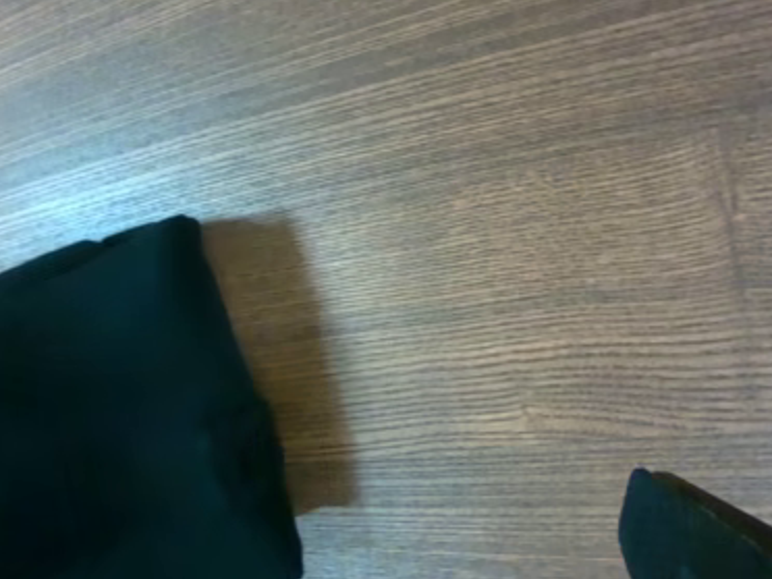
* **sideways offset of the cloth located at (86,401) from fingertips:** 0.093 meters to the left.
* **the cloth located at (86,401) distance from viewpoint:** 0.273 meters.
